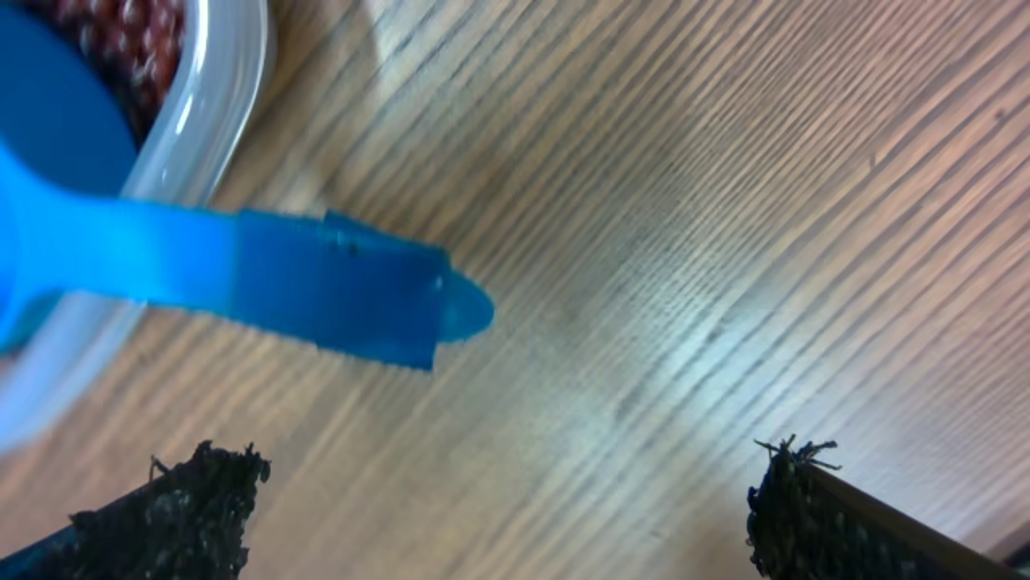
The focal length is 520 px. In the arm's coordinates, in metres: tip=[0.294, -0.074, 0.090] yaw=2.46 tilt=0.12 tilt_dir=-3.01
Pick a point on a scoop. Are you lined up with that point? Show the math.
Scoop: pixel (351, 289)
Where the gripper would land: (488, 294)
Gap right in the image ≈ -0.028 m
Gap up in the image ≈ 0.031 m
Image right, in the arm's axes = (cos(yaw), sin(yaw)) = (cos(2.46), sin(2.46)) = (-0.777, 0.630)
Image up, in the arm's axes = (-sin(yaw), cos(yaw)) = (-0.630, -0.777)
Move = gap right * image right + gap up * image up = -0.028 * (-0.777, 0.630) + 0.031 * (-0.630, -0.777) = (0.002, -0.042) m
New position = tip + move = (0.294, -0.074) + (0.002, -0.042) = (0.296, -0.116) m
Distance to move = sqrt(0.002^2 + (-0.042)^2) = 0.042 m
Lined up (within 0.02 m)? 0.042 >= 0.02, so no
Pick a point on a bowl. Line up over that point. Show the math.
Bowl: pixel (222, 71)
Where the gripper would land: (488, 294)
Gap right in the image ≈ -0.051 m
Gap up in the image ≈ 0.069 m
Image right, in the arm's axes = (cos(yaw), sin(yaw)) = (cos(2.46), sin(2.46)) = (-0.777, 0.630)
Image up, in the arm's axes = (-sin(yaw), cos(yaw)) = (-0.630, -0.777)
Move = gap right * image right + gap up * image up = -0.051 * (-0.777, 0.630) + 0.069 * (-0.630, -0.777) = (-0.004, -0.086) m
New position = tip + move = (0.294, -0.074) + (-0.004, -0.086) = (0.290, -0.160) m
Distance to move = sqrt((-0.004)^2 + (-0.086)^2) = 0.086 m
Lined up already (within 0.02 m)? 0.086 >= 0.02, so no
